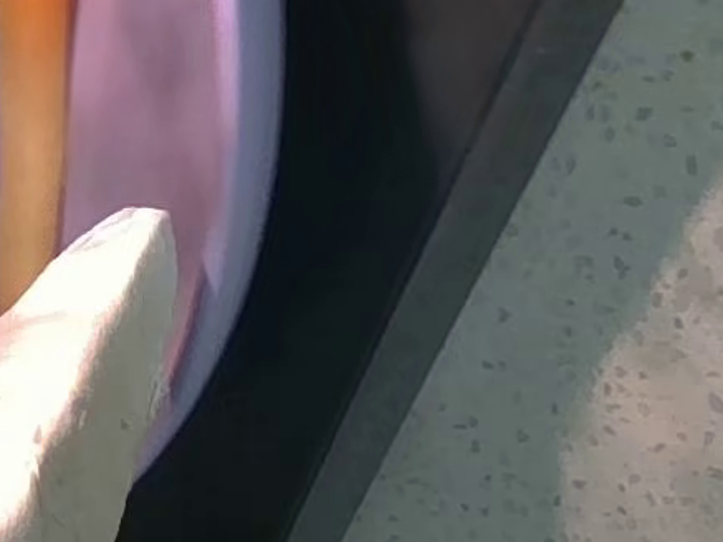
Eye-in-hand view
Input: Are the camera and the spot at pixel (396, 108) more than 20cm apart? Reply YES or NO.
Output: NO
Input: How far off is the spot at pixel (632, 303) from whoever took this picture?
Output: approx. 21.0cm
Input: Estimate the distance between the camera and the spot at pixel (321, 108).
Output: approx. 17.1cm
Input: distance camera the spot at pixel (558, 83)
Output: approx. 16.4cm
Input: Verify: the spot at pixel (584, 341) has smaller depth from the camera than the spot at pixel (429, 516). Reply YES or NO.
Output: YES
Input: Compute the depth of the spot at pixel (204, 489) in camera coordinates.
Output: approx. 22.3cm
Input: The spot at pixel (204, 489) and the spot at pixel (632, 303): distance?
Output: approx. 9.6cm
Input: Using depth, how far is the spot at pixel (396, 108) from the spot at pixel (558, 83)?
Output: approx. 2.5cm
